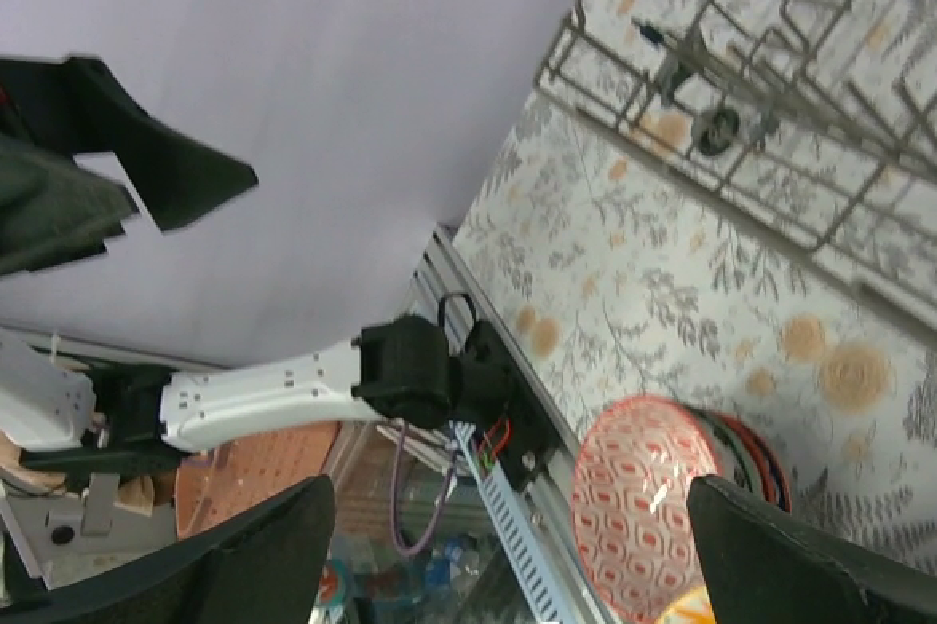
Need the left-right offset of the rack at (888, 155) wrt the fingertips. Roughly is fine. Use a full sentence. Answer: Compared with the fingertips, the rack at (888, 155) sits off to the side by 9 in to the right.
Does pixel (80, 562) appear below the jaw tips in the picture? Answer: Yes.
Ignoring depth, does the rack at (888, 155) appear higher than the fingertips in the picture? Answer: Yes.
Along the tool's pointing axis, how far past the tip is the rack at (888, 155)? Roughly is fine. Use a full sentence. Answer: The approach depth from the fingertips to the rack at (888, 155) is about 10 in.
